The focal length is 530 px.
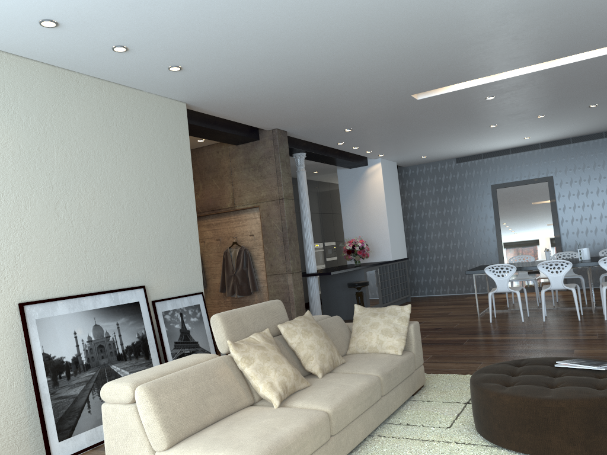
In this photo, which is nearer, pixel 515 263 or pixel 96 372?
pixel 96 372

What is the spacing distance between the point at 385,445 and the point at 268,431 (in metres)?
0.99

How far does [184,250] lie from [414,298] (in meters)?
7.56

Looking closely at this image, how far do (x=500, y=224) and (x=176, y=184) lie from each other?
310 inches

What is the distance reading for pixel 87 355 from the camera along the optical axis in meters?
4.10

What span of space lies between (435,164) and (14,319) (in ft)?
31.9

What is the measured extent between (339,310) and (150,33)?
660 cm

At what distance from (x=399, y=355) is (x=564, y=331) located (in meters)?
3.23

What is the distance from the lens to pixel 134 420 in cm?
272

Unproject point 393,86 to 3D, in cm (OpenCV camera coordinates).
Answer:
(99, -155, 577)

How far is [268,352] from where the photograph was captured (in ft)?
11.0

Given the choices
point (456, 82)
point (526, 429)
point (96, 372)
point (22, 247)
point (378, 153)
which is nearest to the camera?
point (526, 429)

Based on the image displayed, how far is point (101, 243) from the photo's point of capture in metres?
4.45

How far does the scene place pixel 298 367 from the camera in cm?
377

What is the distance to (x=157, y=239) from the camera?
16.5 feet

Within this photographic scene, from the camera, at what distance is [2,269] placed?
12.1ft

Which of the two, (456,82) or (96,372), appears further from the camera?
(456,82)

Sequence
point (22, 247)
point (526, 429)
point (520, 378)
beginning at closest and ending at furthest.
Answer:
point (526, 429)
point (520, 378)
point (22, 247)

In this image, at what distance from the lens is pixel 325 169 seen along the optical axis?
1119 centimetres

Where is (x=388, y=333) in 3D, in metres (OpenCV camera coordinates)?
(0.70, 0.88, 4.34)

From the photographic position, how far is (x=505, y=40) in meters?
4.75

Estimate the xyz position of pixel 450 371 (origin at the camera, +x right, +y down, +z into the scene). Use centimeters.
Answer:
(141, 139, 505)

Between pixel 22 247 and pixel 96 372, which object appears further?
pixel 96 372
